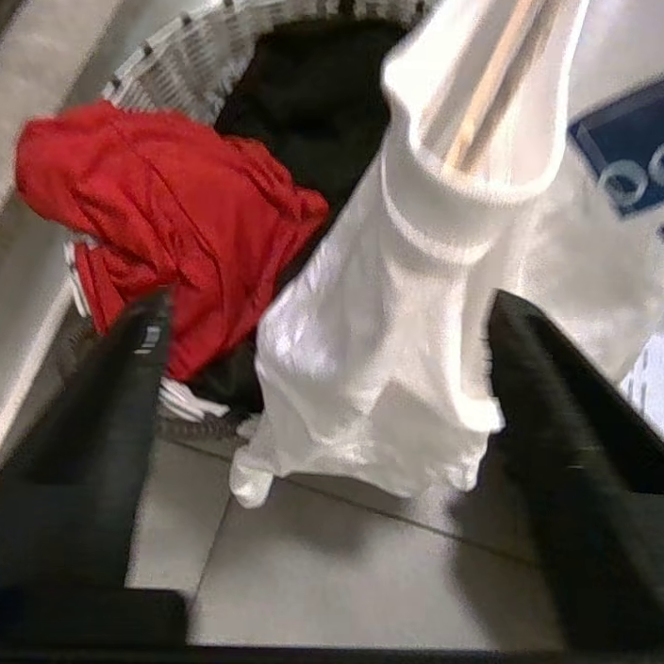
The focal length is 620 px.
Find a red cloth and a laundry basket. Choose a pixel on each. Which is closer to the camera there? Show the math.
Red cloth: at (181, 193), depth ≈ 40.8 cm
Laundry basket: at (181, 73), depth ≈ 53.2 cm
Compare the depths: 40.8 < 53.2
Closer: red cloth
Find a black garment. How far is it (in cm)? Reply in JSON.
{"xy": [307, 106], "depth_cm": 47.9}
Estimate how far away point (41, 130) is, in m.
0.42
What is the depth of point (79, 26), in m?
0.59
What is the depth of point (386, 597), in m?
0.65
